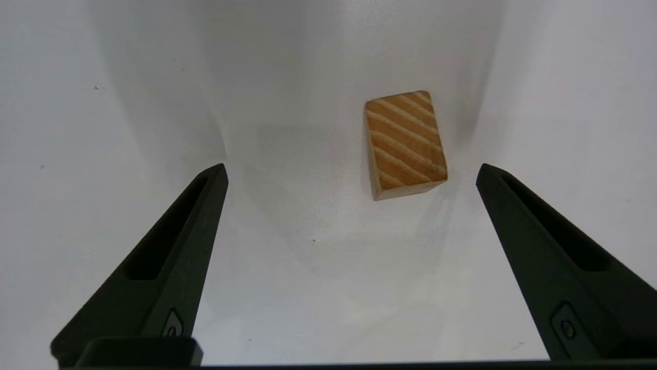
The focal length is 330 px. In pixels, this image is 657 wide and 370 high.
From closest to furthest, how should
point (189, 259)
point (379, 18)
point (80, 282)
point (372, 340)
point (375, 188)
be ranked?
1. point (189, 259)
2. point (379, 18)
3. point (375, 188)
4. point (80, 282)
5. point (372, 340)

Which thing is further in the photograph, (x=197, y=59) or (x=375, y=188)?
(x=375, y=188)

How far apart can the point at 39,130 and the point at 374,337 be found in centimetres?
21.3

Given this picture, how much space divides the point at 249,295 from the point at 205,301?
0.081ft

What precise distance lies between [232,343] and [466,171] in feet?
0.578

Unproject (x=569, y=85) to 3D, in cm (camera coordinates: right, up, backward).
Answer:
(9.7, 4.3, -13.5)

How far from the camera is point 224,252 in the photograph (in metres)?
0.166

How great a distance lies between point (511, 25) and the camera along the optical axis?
4.68 inches

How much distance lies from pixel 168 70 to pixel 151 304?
3.24 inches

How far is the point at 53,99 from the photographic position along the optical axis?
0.115 m

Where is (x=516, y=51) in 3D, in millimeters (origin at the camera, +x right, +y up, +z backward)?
(70, 52, -125)

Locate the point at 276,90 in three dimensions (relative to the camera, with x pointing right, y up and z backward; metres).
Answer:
(-0.021, 0.036, -0.123)

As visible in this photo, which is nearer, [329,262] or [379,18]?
[379,18]

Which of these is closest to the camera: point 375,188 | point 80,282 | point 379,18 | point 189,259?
point 189,259

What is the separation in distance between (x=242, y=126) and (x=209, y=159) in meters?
0.021

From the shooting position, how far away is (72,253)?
15.5 cm

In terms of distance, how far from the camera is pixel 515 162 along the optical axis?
0.507ft

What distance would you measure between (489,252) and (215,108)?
0.537ft

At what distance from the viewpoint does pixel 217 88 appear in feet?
0.393

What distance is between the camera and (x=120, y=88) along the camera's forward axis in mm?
116

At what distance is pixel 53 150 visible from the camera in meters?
0.126

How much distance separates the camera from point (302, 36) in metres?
0.113

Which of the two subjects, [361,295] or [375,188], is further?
[361,295]
